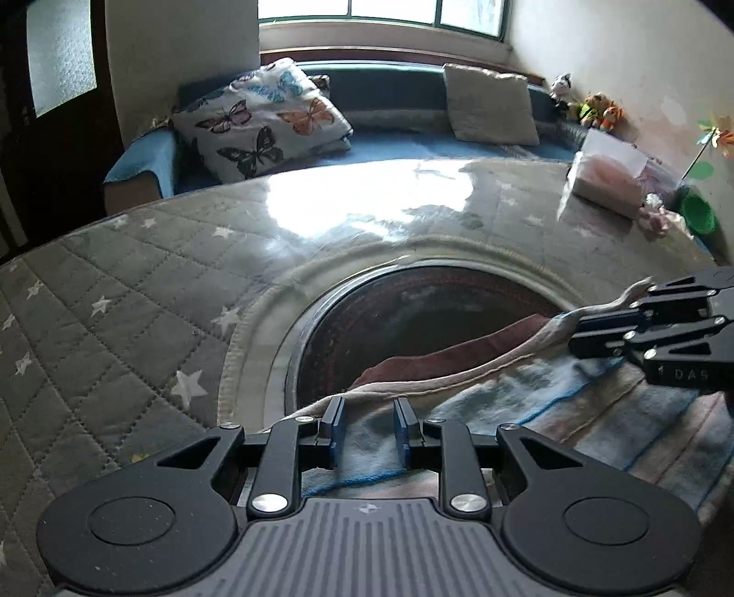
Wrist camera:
> Give the depth of point (659, 346) relative to the camera. No need to be exact. Say it as you would aloud.
Fourteen centimetres
> camera to point (597, 544) distance pls
No need to be exact. Say it as you would aloud.
Four centimetres
> Of point (524, 410) and point (212, 335), which has the smaller depth?
Point (524, 410)
> From point (659, 346), how far is point (530, 161)? No need to be exact. Say it as you would aloud.
Forty-nine centimetres
> Point (632, 350) or point (494, 73): which one is nearer the camera?
Point (632, 350)
> Point (494, 73) to point (524, 410), how far? No need to be exact. Say it as you would aloud.
Two hundred eight centimetres
> camera to point (530, 161) distance pls
No need to be exact. Say it as you would aloud.
Fifty-one centimetres
